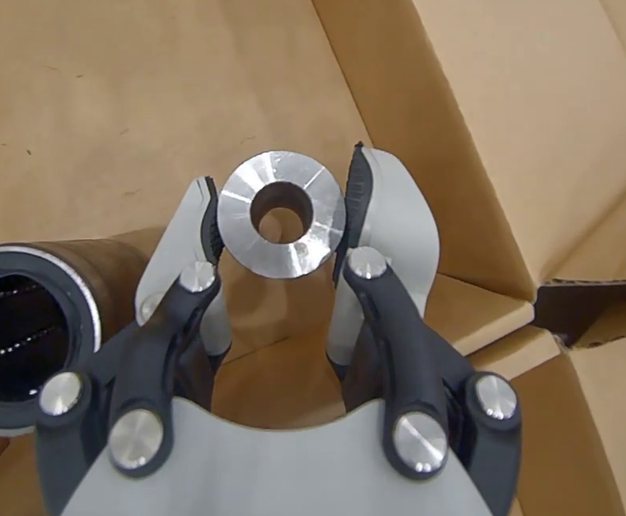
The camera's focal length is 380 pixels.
**How far is the dark cylindrical bearing at column 13, row 330 to the silver bushing at column 243, row 209? Use cm. Roughly is fine. Format: JSON**
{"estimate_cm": 8}

**Determine whether the dark cylindrical bearing at column 13, row 330 or the point at column 251, row 25 is closer to the camera. Format: JSON**
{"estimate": "dark cylindrical bearing at column 13, row 330"}

**Depth to the silver bushing at column 243, row 209, please. Use cm. Roughly is fine. Format: JSON**
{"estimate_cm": 11}

**Depth of the point at column 156, row 294 from the viewer? Use cm. Roughly is fine. Format: JSON**
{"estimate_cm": 9}

**Can you measure the point at column 59, row 256 to the point at column 251, row 25? Use cm. Roughly is fine. Format: JSON**
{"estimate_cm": 13}

**nearer the camera? the point at column 274, row 70 or the point at column 76, row 296
Format: JSON**
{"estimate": "point at column 76, row 296"}

**Between the point at column 59, row 256 and the point at column 476, row 19, what's closest to the camera? Format: JSON**
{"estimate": "point at column 59, row 256"}

**In this picture, how far from the camera is the point at column 133, row 244? Use cm. Roughly is fine. Format: JSON**
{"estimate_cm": 17}

